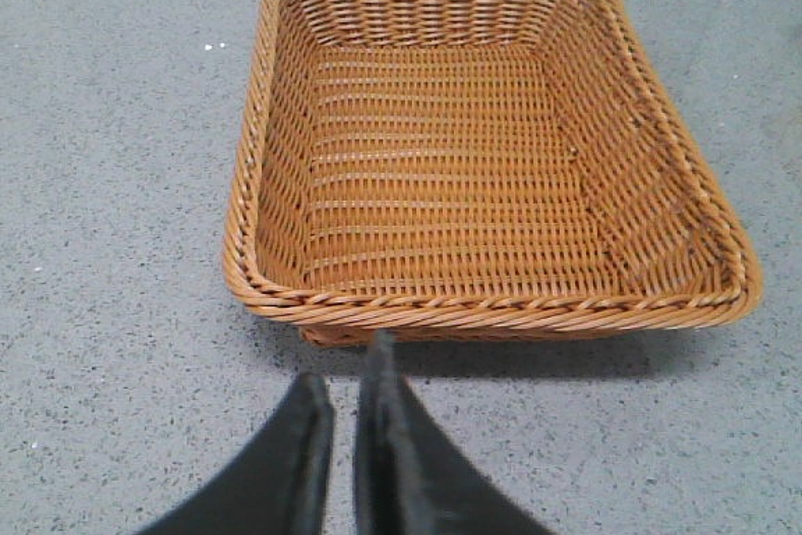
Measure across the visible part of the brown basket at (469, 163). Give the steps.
Actual span ≈ 24.0 cm
Edges: (238, 153), (699, 153)
Span in pixels = 699 - 238 = 461 px
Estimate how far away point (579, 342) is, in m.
0.35
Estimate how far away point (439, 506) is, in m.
0.07
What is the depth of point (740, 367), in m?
0.35
